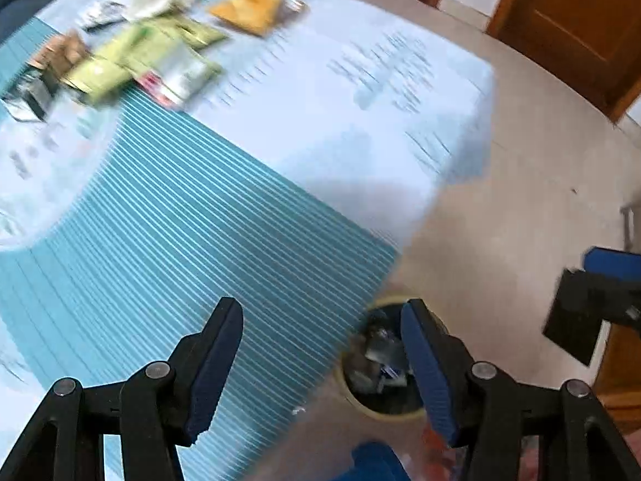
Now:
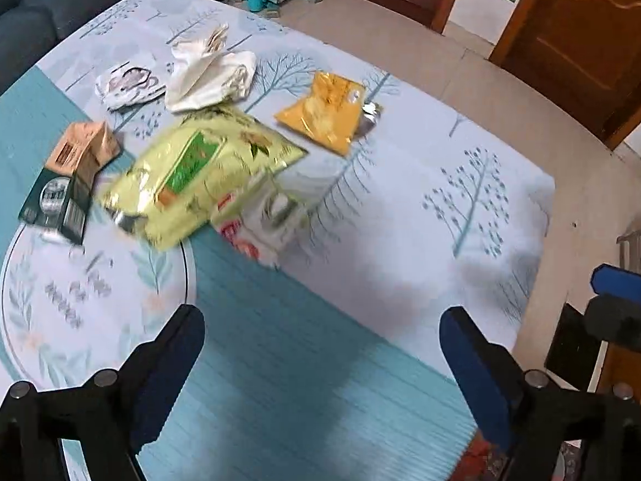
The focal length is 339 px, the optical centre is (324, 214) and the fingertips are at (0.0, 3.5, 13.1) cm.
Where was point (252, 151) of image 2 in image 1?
[180, 31]
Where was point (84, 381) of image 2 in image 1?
[18, 219]
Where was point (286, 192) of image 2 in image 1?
[206, 62]
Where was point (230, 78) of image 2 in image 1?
out of view
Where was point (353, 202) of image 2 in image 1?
[263, 67]
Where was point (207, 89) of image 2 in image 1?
[158, 2]
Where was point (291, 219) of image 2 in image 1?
[202, 77]
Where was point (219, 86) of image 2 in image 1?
out of view
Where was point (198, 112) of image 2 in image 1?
[150, 19]
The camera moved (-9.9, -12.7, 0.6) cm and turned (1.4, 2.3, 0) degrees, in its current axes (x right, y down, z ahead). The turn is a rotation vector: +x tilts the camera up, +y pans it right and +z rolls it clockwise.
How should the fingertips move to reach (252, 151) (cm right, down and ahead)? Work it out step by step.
In image 1: (180, 31)
Lens distortion: too large to triangulate
Depth ≈ 28.3 cm
Right of the camera ≈ -6.2 cm
Down from the camera ≈ -5.5 cm
From the fingertips = (right, down, depth) - fingertips = (-6.2, -5.5, 28.3) - (0.0, 3.5, 13.1) = (-6.2, -9.0, 15.2) cm
Between the fingers? no
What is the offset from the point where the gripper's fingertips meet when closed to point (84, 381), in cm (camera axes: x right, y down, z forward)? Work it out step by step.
In image 1: (18, 219)
Lens distortion: too large to triangulate
Depth ≈ 20.2 cm
Right of the camera ≈ -19.8 cm
Down from the camera ≈ 13.8 cm
From the fingertips = (right, down, depth) - fingertips = (-19.8, 13.8, 20.2) - (0.0, 3.5, 13.1) = (-19.8, 10.3, 7.1) cm
Between the fingers? no
